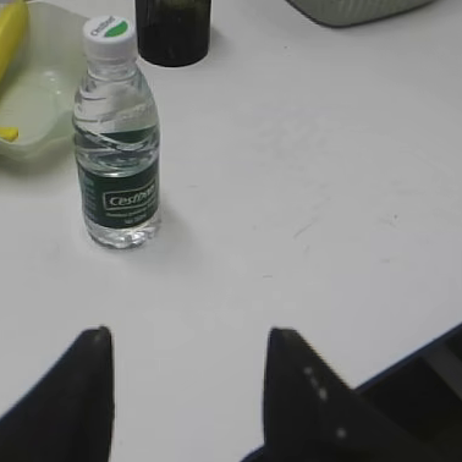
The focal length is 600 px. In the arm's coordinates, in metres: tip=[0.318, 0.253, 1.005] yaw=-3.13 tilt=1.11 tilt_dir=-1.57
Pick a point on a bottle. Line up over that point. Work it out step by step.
Bottle: at (116, 115)
Where the gripper would land: below the picture
Gap right in the picture ~ -0.038 m
Gap up in the picture ~ 0.231 m
Picture right, in the arm's axes = (cos(yaw), sin(yaw)) = (cos(-3.13), sin(-3.13)) = (-1.000, -0.012)
Picture up, in the arm's axes = (-sin(yaw), cos(yaw)) = (0.012, -1.000)
Move = gap right * picture right + gap up * picture up = -0.038 * (-1.000, -0.012) + 0.231 * (0.012, -1.000) = (0.041, -0.231) m
Goal = tip + move = (0.318, 0.253) + (0.041, -0.231) = (0.359, 0.022) m
Distance to move = sqrt(0.041**2 + (-0.231)**2) = 0.235 m
Lined up already (within 0.02 m)? 0.235 >= 0.02, so no
